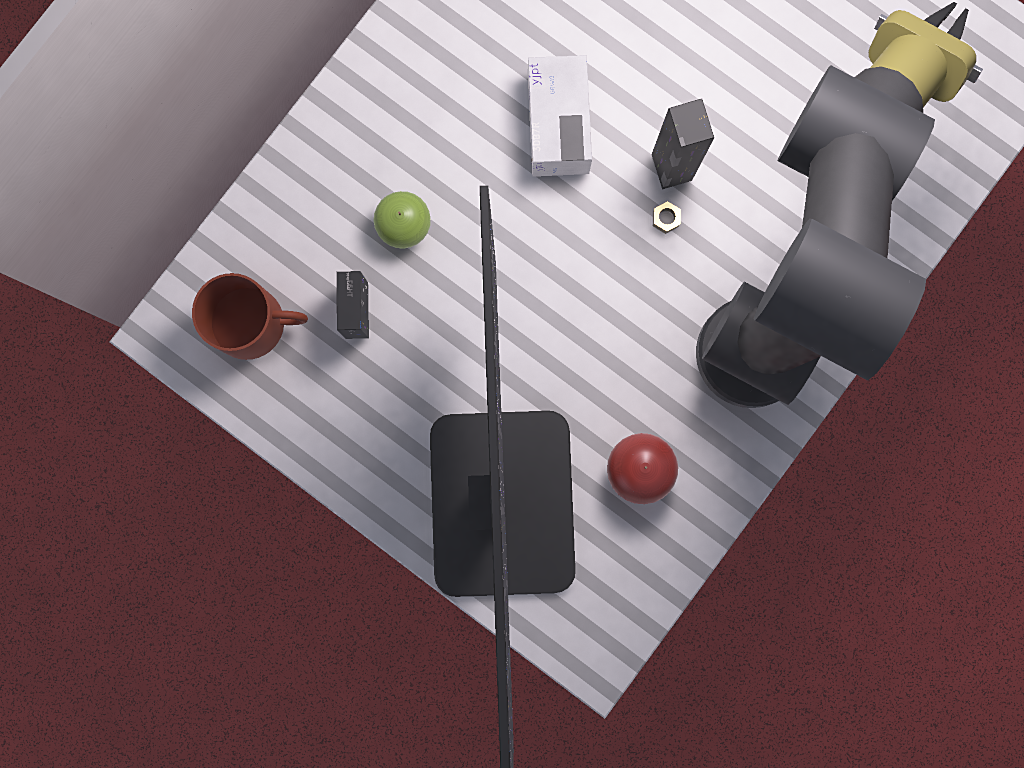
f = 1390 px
What distance is the nut at 666,208 from the camera at (cm)? Spell it out.

one hundred seventy centimetres

What distance is the monitor at 525,495 from the camera at (cm)? Spell it out.

one hundred sixty-eight centimetres

What distance is the mug at 240,316 from the camera at (cm)? Spell it out.

one hundred seventy centimetres

What distance is the surface at 901,251 from the camera at (cm)? Spell it out.

one hundred seventy-one centimetres

What distance is the box at 682,143 from the camera at (cm)? Spell it out.

one hundred fifty-two centimetres

What distance is the surface at 545,441 from the camera at (cm)? Spell it out.

one hundred sixty-eight centimetres

Based on this photo, what's the distance between the nut at 666,208 and the monitor at 525,495 (cm)? Spell it out.

thirty-nine centimetres

